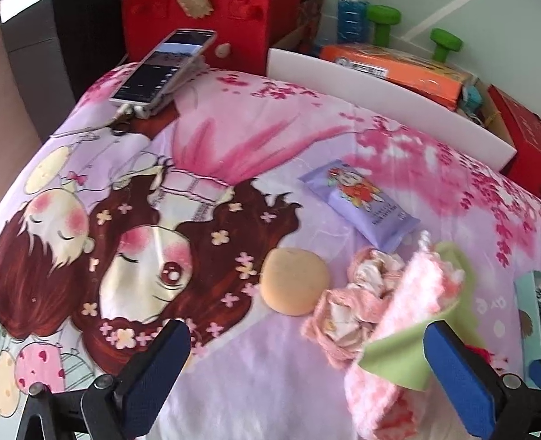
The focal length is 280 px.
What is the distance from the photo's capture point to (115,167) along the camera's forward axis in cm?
23.9

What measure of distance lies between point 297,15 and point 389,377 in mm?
527

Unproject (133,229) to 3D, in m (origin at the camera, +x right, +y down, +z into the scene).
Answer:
(-0.115, 0.006, 0.213)

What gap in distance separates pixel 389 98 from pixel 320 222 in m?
0.238

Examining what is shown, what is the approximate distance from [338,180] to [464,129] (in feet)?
0.844

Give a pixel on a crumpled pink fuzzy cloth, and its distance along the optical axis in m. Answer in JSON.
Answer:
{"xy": [352, 317], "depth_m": 0.168}

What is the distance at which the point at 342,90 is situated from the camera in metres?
0.356

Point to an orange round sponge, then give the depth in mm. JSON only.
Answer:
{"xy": [296, 281], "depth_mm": 185}

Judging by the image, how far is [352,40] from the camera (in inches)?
19.37

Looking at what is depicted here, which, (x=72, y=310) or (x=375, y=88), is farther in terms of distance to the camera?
(x=375, y=88)

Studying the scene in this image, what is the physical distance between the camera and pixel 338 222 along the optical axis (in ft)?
0.759

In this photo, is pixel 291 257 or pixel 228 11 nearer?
pixel 291 257

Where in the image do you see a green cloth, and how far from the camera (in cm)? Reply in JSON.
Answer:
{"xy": [397, 362], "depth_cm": 12.4}

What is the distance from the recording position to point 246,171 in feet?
0.838

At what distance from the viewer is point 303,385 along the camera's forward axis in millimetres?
159

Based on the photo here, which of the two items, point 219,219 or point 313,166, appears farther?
point 313,166

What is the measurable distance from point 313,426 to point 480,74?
747mm

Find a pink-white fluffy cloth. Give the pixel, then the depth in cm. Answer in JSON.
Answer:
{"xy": [408, 299], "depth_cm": 13.8}

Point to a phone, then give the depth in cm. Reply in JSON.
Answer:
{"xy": [162, 68], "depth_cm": 30.2}

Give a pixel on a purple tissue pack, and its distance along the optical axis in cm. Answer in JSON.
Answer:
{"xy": [361, 204], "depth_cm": 21.9}

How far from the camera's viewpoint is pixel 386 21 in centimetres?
41.7

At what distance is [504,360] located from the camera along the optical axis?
0.472 feet

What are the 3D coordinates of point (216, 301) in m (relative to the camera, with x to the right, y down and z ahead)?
(-0.039, 0.056, 0.188)
